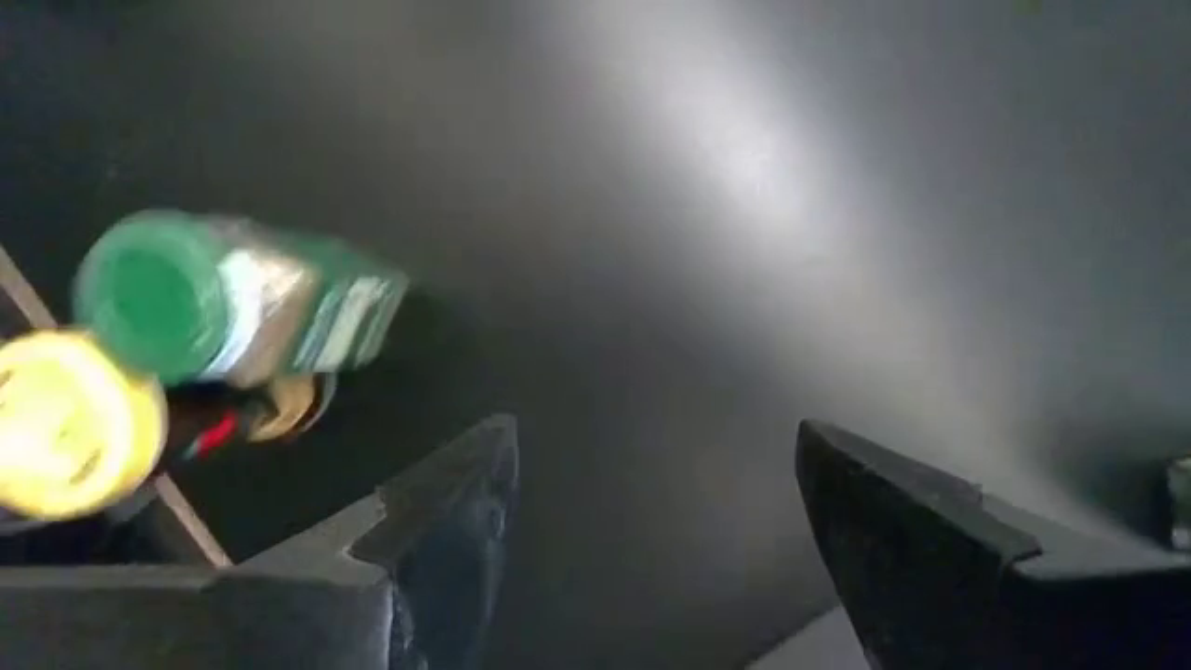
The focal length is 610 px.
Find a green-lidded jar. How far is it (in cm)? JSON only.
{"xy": [233, 300], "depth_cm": 16.1}
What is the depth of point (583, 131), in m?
0.25
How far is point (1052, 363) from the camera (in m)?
0.24
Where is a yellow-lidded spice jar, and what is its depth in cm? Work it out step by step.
Location: (80, 410)
Endpoints: (83, 334), (83, 514)
Size in pixels = 514 − 334 = 180 px
Physical size ≈ 4.9 cm
Depth = focal length × physical size ÷ size in pixels = 610 × 4.9 ÷ 180 = 16.6 cm
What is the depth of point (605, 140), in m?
0.25
